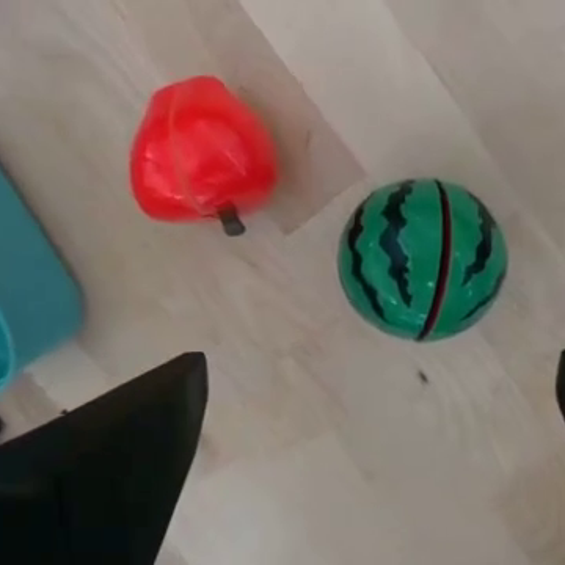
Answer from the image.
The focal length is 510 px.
**Question:** Given that the red fruit at x=201, y=148 won't move, must the striped green ball go left or right to reach it?
**Answer:** Left.

**Question:** Toward the red fruit at x=201, y=148 in the image: is the striped green ball moved up or down?
**Answer:** Up.

